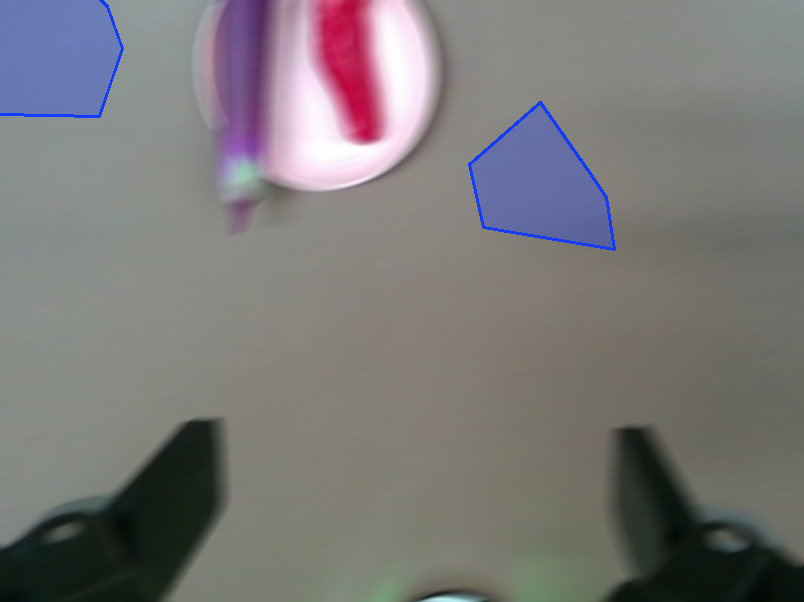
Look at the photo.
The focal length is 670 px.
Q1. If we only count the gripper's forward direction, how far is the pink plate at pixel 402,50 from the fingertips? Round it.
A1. 16 inches.

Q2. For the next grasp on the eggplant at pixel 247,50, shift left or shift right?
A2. Left.

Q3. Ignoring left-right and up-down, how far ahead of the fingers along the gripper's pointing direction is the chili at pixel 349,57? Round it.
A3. 15 inches.

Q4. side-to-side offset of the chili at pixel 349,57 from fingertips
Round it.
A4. Left: 3 inches.

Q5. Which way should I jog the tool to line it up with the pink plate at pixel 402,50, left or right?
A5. Left.

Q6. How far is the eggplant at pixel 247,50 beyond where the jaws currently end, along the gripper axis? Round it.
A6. 15 inches.

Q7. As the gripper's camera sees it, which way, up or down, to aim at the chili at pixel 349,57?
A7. Up.

